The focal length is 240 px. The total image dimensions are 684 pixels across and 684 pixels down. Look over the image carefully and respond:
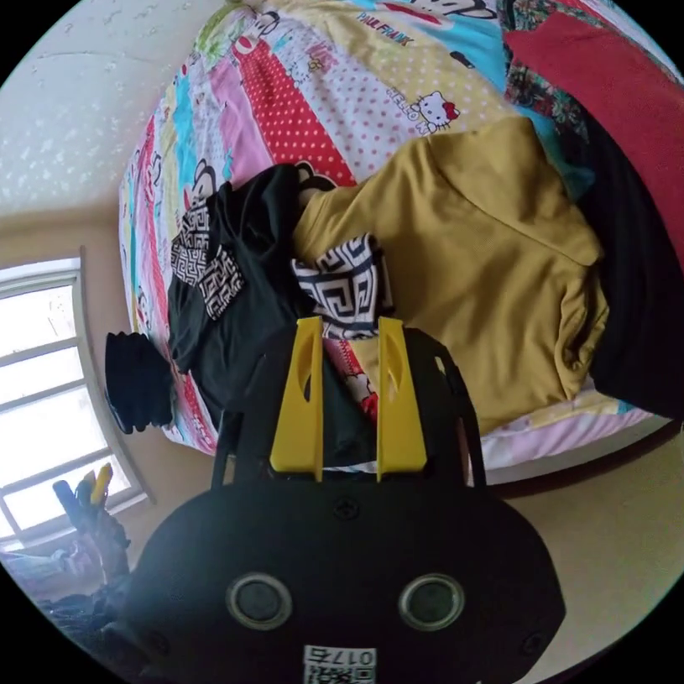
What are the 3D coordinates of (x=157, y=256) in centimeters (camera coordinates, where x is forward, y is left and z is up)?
(62.0, 62.7, 27.8)

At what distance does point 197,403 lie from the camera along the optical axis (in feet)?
2.15

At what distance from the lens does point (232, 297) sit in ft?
1.39

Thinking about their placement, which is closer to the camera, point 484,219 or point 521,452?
point 484,219

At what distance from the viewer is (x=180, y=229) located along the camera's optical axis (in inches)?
19.75

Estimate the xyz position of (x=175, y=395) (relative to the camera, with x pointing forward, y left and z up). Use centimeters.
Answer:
(78.0, 64.8, -21.7)

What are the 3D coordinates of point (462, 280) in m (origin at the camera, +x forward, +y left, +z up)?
(0.175, -0.099, 0.049)

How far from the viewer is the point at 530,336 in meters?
0.16

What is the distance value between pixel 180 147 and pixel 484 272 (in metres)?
0.86

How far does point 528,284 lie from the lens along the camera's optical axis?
15.1cm

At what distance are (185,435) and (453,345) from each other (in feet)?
3.53

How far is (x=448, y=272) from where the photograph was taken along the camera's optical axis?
179 millimetres

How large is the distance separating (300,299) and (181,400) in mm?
780

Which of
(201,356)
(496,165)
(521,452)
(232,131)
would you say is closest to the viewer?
(496,165)

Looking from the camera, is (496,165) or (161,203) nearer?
(496,165)

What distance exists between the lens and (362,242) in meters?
0.19

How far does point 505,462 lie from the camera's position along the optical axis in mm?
253

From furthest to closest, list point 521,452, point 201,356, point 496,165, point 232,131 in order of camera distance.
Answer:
1. point 201,356
2. point 232,131
3. point 521,452
4. point 496,165

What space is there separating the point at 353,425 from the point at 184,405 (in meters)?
0.76

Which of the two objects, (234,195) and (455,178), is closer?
(455,178)

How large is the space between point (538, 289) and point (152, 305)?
105.9 centimetres

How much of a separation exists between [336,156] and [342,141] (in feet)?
0.08

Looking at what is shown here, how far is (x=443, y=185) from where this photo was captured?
16.2cm
